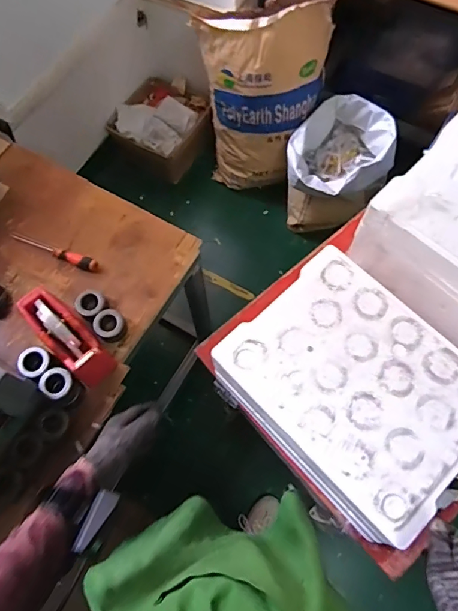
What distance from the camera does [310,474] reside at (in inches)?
28.61

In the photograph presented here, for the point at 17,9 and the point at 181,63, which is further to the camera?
the point at 181,63

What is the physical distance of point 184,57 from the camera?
5.601 ft

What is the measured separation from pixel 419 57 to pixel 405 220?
5.659ft

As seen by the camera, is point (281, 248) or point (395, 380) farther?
point (281, 248)

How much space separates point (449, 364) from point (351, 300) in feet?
0.576

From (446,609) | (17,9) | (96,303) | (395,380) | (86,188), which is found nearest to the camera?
(446,609)

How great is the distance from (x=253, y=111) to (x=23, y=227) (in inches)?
32.85

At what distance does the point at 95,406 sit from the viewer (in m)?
0.838

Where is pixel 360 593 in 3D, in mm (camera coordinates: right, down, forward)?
(354, 773, 1179)

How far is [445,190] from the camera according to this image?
0.685m

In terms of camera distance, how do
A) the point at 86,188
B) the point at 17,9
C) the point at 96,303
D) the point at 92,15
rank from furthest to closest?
the point at 92,15, the point at 17,9, the point at 86,188, the point at 96,303

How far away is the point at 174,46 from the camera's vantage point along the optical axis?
1.692 metres

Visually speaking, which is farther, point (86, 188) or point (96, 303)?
point (86, 188)

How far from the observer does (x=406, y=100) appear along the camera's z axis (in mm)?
1557

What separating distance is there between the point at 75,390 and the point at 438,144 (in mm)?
773

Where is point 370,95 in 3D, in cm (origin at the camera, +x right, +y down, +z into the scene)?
(53.1, -78.7, 164.8)

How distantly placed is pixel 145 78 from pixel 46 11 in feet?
1.854

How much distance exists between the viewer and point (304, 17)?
123.8 centimetres

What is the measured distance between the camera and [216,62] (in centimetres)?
137.0

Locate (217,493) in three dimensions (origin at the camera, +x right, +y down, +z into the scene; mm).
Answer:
(-39, 622, 1450)

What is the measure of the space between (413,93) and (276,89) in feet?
1.761

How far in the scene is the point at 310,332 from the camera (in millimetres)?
698
